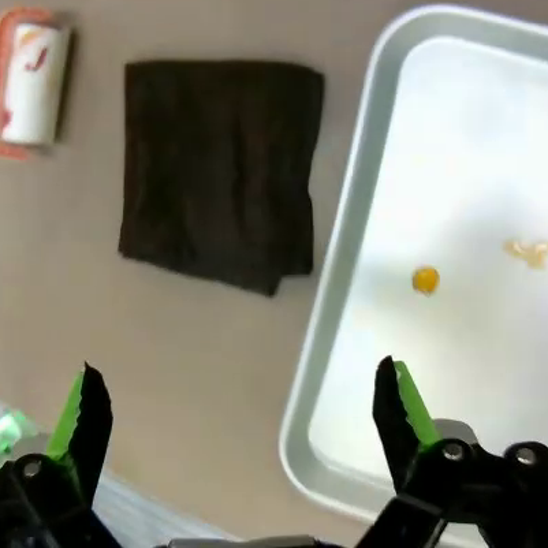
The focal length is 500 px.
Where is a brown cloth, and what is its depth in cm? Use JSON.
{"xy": [223, 131], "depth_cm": 36.6}
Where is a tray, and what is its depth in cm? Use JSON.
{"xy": [504, 155], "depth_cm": 28.2}
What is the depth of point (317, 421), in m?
0.36
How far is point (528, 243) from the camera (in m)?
0.28
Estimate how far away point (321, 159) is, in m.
0.34
